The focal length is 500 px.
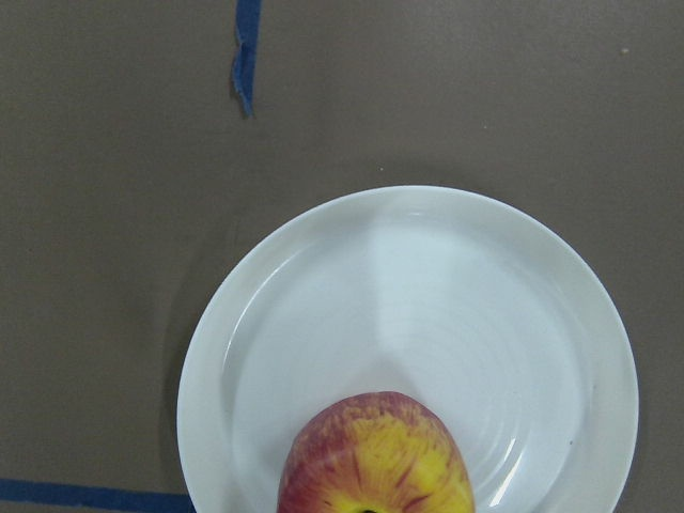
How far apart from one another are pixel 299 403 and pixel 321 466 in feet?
0.173

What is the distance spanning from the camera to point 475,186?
213 mm

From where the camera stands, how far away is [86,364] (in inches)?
8.20

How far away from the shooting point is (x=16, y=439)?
0.684 feet

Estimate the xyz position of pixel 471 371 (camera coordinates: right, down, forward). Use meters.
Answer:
(0.055, 0.048, 0.212)

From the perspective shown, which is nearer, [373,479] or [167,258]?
[373,479]

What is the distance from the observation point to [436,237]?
0.206 m

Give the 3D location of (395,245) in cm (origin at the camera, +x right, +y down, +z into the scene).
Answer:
(2.2, -0.6, 20.6)

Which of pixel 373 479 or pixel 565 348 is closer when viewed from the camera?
pixel 373 479

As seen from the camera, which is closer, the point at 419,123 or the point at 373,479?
the point at 373,479

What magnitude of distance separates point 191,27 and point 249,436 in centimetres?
17.0

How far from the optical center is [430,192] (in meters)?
0.196

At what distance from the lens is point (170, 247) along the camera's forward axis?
208mm

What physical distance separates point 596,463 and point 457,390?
6.6 cm

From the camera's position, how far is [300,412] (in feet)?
0.683

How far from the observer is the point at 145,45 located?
20.3 centimetres

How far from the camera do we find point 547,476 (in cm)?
21.3

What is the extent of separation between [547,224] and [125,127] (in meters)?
0.182

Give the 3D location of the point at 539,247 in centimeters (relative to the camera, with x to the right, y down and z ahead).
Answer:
(8.0, -0.5, 20.2)

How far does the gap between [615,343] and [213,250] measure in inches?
6.77

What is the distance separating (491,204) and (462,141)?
0.107ft
